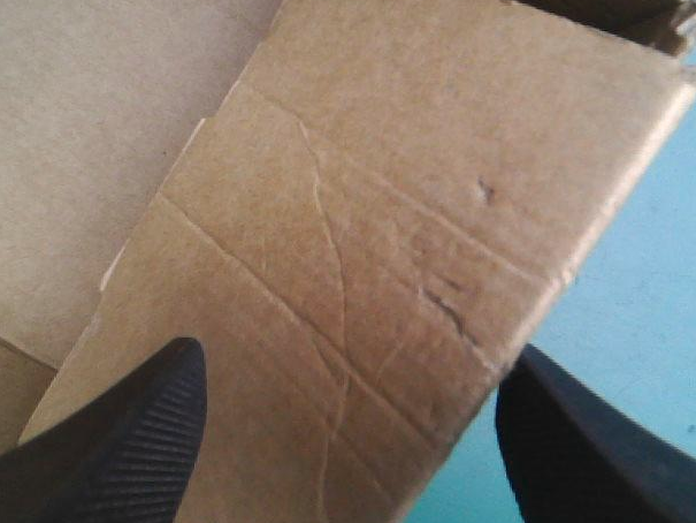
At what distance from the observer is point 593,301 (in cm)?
21.7

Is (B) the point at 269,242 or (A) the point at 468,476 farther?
(A) the point at 468,476

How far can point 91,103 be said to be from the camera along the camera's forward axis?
0.672 feet

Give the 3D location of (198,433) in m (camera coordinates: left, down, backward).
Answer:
(0.031, 0.035, -0.119)

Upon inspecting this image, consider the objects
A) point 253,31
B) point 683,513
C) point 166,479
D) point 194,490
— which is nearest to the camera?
point 683,513

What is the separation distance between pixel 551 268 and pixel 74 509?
8.4 centimetres

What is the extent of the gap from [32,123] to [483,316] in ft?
0.59

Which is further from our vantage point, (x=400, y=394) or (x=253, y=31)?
(x=253, y=31)

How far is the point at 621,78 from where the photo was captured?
0.345 ft

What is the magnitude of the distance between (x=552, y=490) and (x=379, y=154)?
0.07 metres

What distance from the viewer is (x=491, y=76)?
0.388ft

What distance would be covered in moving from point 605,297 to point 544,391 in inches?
5.29

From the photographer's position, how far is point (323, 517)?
0.394 feet

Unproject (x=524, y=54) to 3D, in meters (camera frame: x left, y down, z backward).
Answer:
(-0.036, -0.043, -0.116)

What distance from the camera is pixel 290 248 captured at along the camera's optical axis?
13.7cm

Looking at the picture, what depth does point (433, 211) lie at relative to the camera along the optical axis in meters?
0.12

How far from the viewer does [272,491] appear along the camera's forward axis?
127mm

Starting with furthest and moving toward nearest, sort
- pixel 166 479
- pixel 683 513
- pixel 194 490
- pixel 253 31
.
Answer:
pixel 253 31
pixel 194 490
pixel 166 479
pixel 683 513

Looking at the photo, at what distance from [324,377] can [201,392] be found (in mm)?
26

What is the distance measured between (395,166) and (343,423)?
0.06 m

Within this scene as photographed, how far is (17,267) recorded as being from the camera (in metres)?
0.22

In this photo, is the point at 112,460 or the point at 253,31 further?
the point at 253,31

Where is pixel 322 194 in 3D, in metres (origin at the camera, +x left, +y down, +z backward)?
(0.006, -0.016, -0.135)
